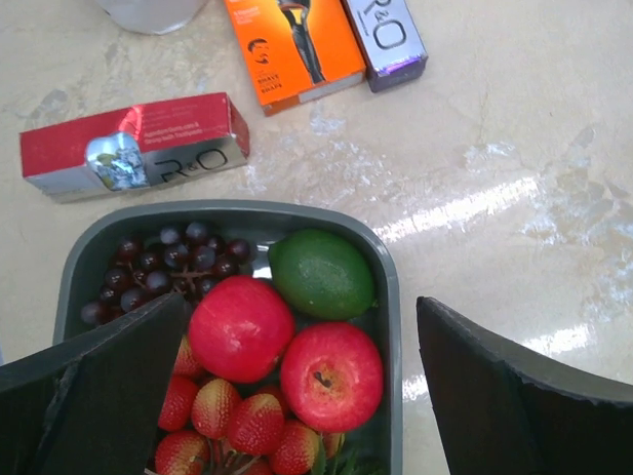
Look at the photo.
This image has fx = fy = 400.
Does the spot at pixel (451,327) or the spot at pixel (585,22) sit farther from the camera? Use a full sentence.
From the camera's viewpoint, the farther of the spot at pixel (451,327) and the spot at pixel (585,22) is the spot at pixel (585,22).
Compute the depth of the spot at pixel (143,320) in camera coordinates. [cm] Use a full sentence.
In this image, the depth of the spot at pixel (143,320) is roughly 11.3 cm.
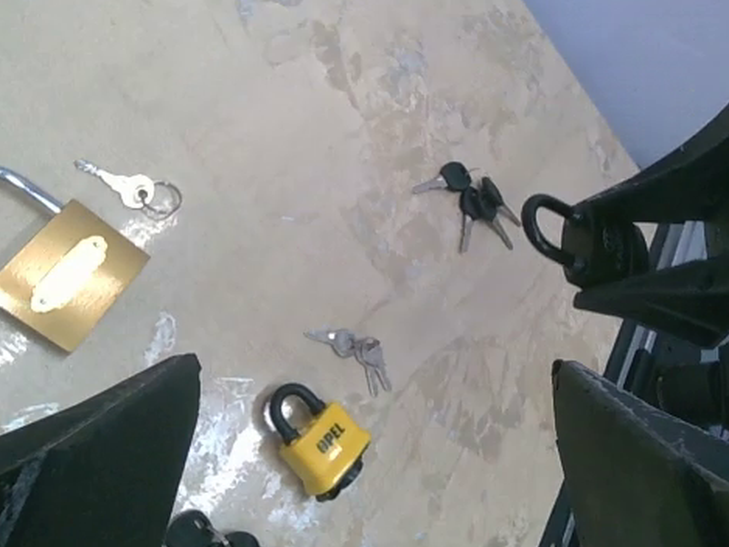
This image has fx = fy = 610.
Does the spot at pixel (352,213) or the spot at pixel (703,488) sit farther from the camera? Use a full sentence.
From the camera's viewpoint, the farther of the spot at pixel (352,213) and the spot at pixel (703,488) is the spot at pixel (352,213).
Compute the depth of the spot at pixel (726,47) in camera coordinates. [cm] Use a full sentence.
In this image, the depth of the spot at pixel (726,47) is roughly 62.5 cm.
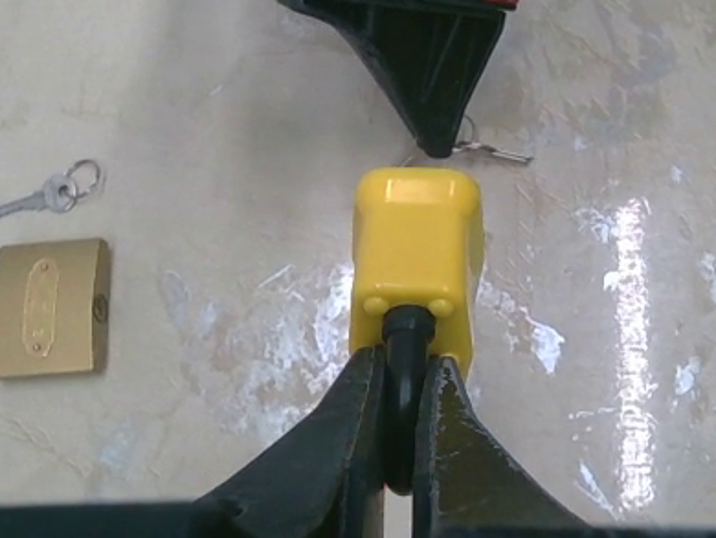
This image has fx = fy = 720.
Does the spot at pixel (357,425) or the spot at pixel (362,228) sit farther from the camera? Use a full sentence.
From the camera's viewpoint, the farther of the spot at pixel (357,425) and the spot at pixel (362,228) is the spot at pixel (362,228).
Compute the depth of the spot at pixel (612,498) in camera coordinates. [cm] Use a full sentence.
In this image, the depth of the spot at pixel (612,498) is roughly 32.0 cm.
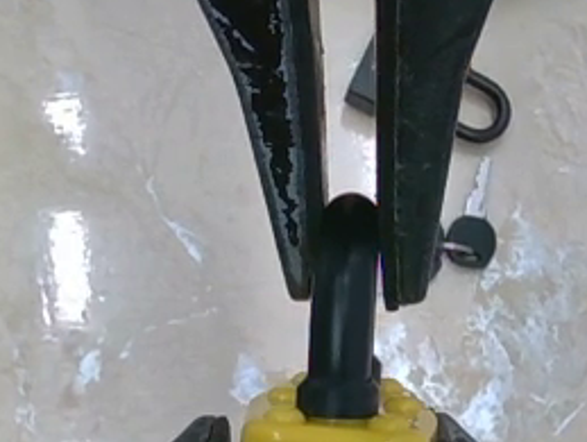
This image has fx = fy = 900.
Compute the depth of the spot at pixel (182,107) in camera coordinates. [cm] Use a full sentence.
In this image, the depth of the spot at pixel (182,107) is roughly 41.9 cm.
